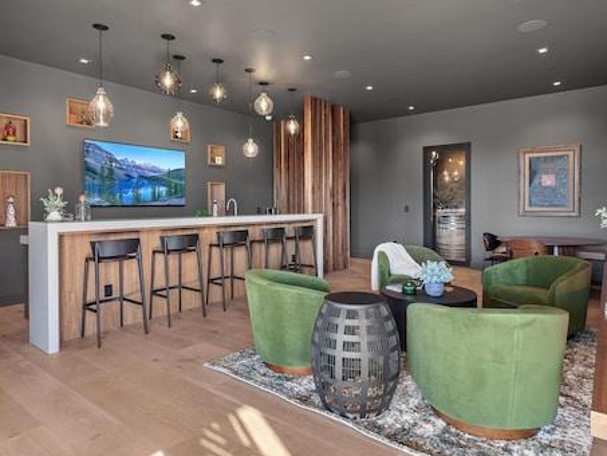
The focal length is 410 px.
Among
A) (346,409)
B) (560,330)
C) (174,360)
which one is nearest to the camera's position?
(560,330)

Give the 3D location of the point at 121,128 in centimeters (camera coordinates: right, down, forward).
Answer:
(-295, -162, 666)

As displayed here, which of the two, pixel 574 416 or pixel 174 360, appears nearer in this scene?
pixel 574 416

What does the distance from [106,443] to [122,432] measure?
113 mm

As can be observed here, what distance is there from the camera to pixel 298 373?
3.11 metres

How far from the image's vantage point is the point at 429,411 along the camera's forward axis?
2.55 m

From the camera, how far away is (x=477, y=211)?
8067mm

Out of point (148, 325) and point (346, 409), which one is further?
point (148, 325)

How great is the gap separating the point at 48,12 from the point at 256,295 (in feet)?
11.8

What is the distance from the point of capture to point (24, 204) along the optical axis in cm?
565

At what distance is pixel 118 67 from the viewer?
18.9 feet

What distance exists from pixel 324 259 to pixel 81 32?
502 cm

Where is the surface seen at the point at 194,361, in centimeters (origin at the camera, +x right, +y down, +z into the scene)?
(-90, 110, 344)

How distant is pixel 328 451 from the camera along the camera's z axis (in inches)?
86.1

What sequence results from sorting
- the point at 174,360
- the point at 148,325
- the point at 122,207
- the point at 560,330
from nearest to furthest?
the point at 560,330
the point at 174,360
the point at 148,325
the point at 122,207

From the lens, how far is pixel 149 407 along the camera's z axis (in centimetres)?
269

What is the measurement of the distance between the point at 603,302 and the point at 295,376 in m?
2.18

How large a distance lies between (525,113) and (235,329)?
6.53 metres

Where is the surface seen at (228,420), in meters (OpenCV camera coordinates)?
(-0.45, 1.16, 2.51)

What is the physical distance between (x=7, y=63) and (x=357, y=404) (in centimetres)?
602

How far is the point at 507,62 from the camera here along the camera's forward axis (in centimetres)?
555

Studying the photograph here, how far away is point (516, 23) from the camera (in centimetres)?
435

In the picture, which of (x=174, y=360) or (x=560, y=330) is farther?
(x=174, y=360)
